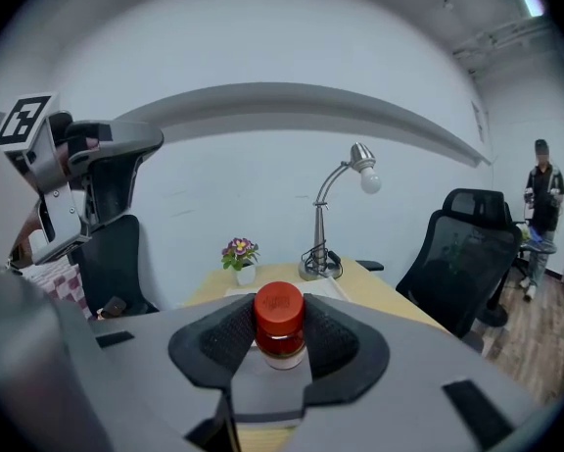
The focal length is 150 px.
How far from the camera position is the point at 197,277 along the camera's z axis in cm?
75.4

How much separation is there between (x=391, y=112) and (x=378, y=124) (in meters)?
0.114

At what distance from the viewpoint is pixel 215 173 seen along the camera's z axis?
2.197ft

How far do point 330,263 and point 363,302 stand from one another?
0.203 m

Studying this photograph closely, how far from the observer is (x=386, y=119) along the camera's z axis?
2.444 ft

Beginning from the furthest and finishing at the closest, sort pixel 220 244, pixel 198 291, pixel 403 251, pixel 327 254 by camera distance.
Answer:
1. pixel 403 251
2. pixel 220 244
3. pixel 327 254
4. pixel 198 291

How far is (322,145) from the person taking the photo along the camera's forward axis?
0.726 m

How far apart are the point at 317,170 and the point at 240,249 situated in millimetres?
575

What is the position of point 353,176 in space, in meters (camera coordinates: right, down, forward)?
(0.418, -0.282, 0.786)

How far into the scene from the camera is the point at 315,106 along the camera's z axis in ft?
2.216

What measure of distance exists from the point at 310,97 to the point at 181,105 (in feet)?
2.118

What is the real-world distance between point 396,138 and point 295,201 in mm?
866

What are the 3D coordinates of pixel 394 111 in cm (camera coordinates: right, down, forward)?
(69.7, -69.9, 64.0)

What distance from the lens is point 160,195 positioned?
0.641 metres

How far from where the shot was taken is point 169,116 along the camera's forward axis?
557 mm

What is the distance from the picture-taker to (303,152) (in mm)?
717

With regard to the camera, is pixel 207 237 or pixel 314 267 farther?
pixel 207 237

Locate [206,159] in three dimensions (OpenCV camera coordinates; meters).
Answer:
(-0.378, -0.331, 0.649)

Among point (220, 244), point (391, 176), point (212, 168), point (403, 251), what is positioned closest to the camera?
point (212, 168)

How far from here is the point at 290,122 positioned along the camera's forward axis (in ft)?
2.218

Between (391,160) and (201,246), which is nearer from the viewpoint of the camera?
(201,246)

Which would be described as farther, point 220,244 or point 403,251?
point 403,251

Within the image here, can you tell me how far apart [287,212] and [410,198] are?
943mm
